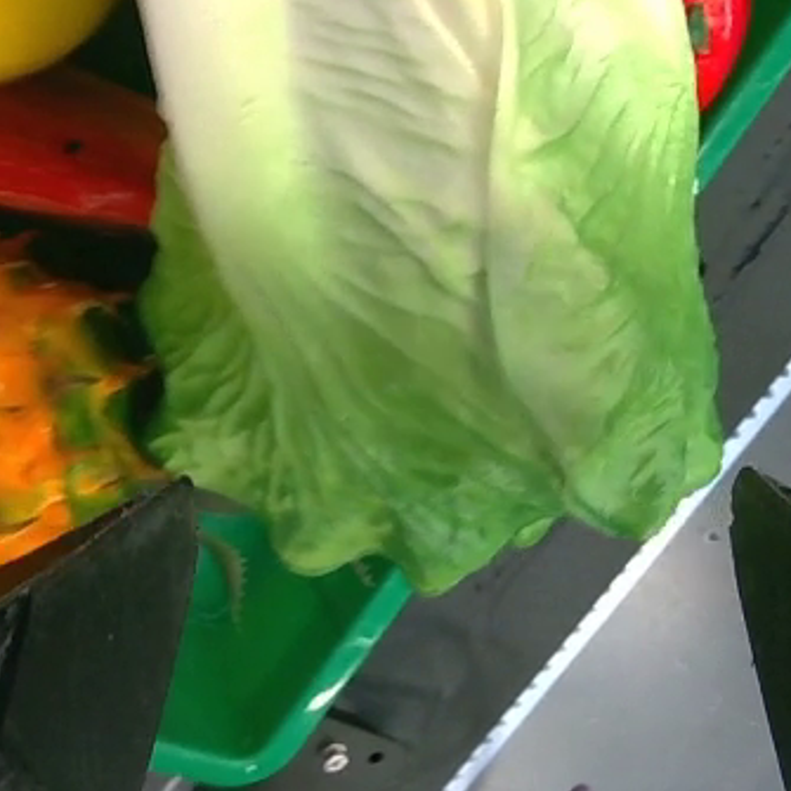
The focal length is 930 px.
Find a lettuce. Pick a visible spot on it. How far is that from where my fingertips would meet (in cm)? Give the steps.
Where the fingertips would meet: pixel (461, 495), depth ≈ 14.9 cm
Lettuce: pixel (423, 305), depth ≈ 15.8 cm
Ahead = object depth − fingertip depth = 15.8 − 14.9 = 0.9 cm
Right of the fingertips ≈ -0.6 cm
Down from the fingertips ≈ -3.1 cm
Distance = √(ahead² + right² + down²) = √(0.9² + (-0.6)² + (-3.1)²) = 3.3 cm
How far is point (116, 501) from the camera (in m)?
0.206
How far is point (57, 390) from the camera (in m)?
0.195
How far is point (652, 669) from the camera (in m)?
0.437
